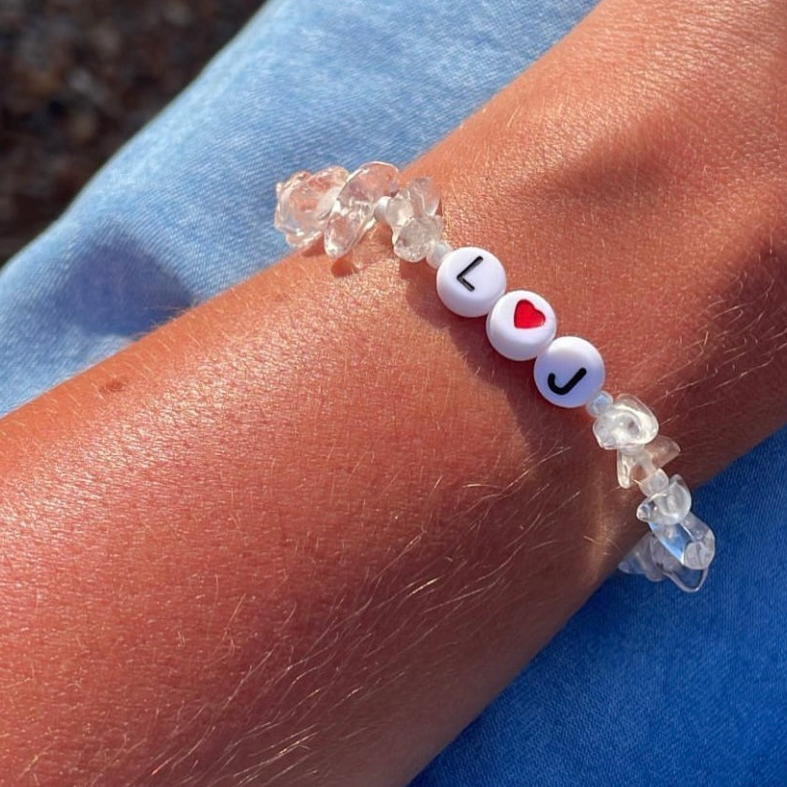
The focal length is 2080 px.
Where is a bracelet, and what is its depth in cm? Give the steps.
Position in the image: (513, 337)
Endpoints: (330, 166), (715, 542)
Size in pixels = sqrt((715 - 330)^2 + (542 - 166)^2) = 538 px
Actual size: about 5.2 cm
Distance from the camera = focal length * actual size / size in pixels = 2080 * 5.2 / 538 = 20.1 cm
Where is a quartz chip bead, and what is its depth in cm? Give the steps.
Position in the image: (357, 206)
Endpoints: (328, 253), (384, 163)
Size in pixels = sqrt((384 - 328)^2 + (253 - 163)^2) = 106 px
Actual size: about 1.0 cm
Distance from the camera = focal length * actual size / size in pixels = 2080 * 1.0 / 106 = 19.6 cm
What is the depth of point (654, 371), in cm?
20.4
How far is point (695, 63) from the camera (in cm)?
20.8
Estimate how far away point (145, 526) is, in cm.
18.8
